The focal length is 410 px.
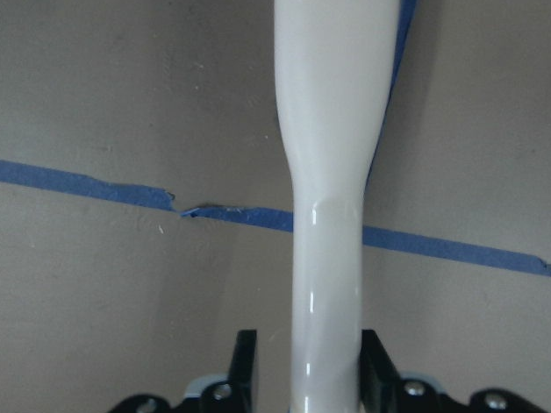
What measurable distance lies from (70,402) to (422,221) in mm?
208

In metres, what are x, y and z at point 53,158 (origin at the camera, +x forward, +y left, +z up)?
(0.181, 0.099, 0.022)

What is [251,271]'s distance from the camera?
20.2 cm

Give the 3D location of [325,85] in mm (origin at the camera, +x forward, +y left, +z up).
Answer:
(129, -16, 39)

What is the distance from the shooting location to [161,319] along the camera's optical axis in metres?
0.207

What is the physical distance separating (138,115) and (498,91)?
16.2 cm

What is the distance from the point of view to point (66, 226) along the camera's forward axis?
191mm

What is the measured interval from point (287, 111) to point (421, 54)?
81 mm

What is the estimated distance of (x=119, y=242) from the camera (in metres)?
0.194

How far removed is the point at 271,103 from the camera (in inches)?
7.04

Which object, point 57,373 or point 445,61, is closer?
point 445,61

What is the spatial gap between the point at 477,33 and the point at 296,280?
133 mm

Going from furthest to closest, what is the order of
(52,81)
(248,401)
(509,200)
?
(509,200), (52,81), (248,401)

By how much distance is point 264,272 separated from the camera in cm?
20.2

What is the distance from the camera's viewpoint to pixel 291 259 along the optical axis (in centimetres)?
20.1

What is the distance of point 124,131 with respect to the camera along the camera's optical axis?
0.589 feet

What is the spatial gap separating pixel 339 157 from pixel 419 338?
13.5 centimetres

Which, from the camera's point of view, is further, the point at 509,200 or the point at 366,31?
the point at 509,200

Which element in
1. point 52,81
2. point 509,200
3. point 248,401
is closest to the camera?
point 248,401

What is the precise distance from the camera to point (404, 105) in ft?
0.596

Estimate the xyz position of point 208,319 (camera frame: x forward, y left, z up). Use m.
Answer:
(0.208, 0.034, -0.058)

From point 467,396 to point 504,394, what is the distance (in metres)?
0.149

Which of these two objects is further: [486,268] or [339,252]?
[486,268]
